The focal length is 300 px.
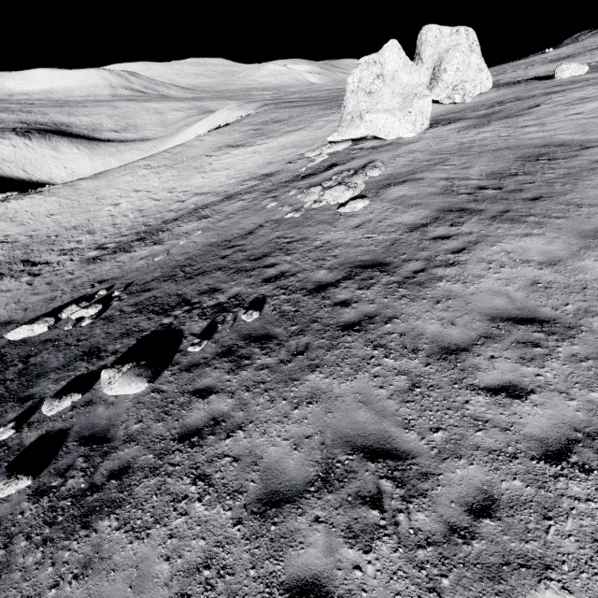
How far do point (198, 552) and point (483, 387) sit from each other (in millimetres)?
5068

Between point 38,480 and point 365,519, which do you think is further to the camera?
point 38,480

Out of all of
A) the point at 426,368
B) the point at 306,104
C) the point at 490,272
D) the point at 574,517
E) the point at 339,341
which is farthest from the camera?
the point at 306,104

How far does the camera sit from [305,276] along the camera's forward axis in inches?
391

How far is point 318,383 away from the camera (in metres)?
6.02

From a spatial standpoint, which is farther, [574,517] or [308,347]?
[308,347]

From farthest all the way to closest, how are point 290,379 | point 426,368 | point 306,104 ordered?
point 306,104 > point 290,379 > point 426,368

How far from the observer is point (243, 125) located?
150ft

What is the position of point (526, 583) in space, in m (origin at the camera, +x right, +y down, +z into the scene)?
(2.43, 3.03, 3.19)

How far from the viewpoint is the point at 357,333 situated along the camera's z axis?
6.97 m

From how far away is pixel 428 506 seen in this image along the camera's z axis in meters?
3.94

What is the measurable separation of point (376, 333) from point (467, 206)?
703cm

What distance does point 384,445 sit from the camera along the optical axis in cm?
473

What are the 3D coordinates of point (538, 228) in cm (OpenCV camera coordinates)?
(684, -201, 853)

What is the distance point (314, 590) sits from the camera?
139 inches

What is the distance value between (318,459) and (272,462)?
0.77m

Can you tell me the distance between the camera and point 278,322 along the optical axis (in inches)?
324

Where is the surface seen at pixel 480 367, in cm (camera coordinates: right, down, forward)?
(331, 125, 545)

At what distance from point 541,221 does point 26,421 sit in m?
15.1

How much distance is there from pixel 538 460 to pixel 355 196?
1254 centimetres

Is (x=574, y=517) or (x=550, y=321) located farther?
(x=550, y=321)

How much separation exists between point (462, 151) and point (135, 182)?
3508cm

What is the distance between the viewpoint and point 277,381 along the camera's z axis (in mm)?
6363
